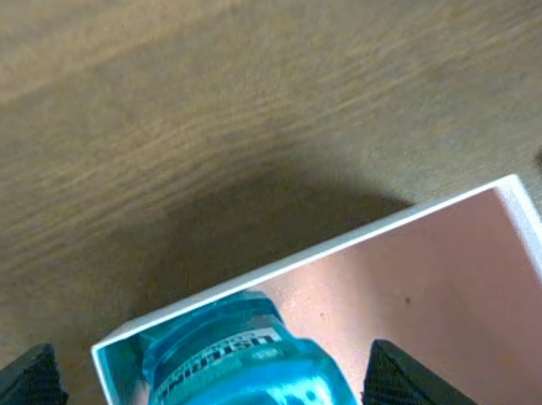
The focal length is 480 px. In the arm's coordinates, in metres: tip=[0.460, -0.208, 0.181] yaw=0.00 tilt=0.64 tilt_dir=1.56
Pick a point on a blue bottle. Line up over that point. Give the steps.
Blue bottle: at (253, 402)
Going straight down, the gripper lands at: (211, 329)
Error right in the image ≈ 0.012 m
Error up in the image ≈ -0.016 m
Image right, in the arm's axes = (cos(yaw), sin(yaw)) = (cos(0.00), sin(0.00)) = (1.000, 0.000)
Image up, in the arm's axes = (-sin(yaw), cos(yaw)) = (0.000, 1.000)
Move = error right × image right + error up × image up = 0.012 × (1.000, 0.000) + (-0.016) × (0.000, 1.000) = (0.012, -0.016) m
Goal = tip + move = (0.460, -0.208) + (0.012, -0.016) = (0.472, -0.224) m
Length of the move = √(0.012² + (-0.016)²) = 0.02000 m
Already lined up (within 0.02 m)? 0.02000 ≥ 0.02, so no
